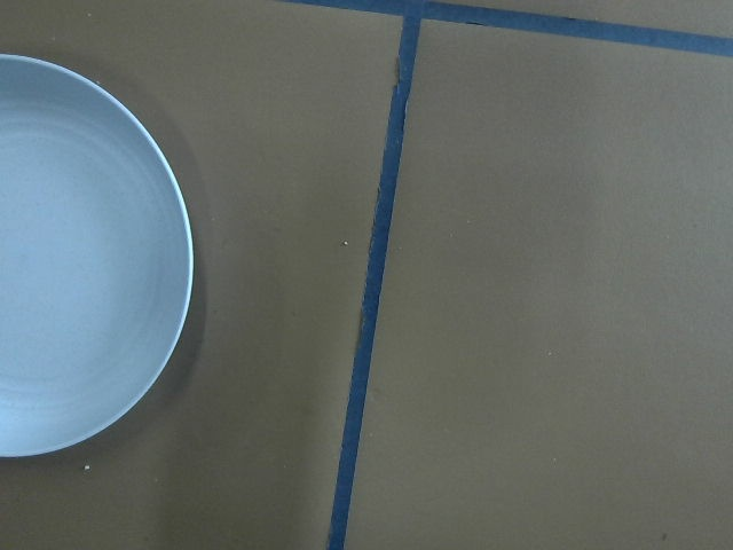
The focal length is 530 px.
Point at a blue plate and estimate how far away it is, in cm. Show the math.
Location: (97, 251)
Edges: (96, 86), (96, 432)
Apparent size = 432 − 86 = 346 px
Physical size ≈ 19.5 cm
Distance from the camera = focal length × physical size ÷ apparent size = 530 × 19.5 ÷ 346 = 29.9 cm
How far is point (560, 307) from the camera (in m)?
0.313
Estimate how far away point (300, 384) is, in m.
0.322
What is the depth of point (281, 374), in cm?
32.2
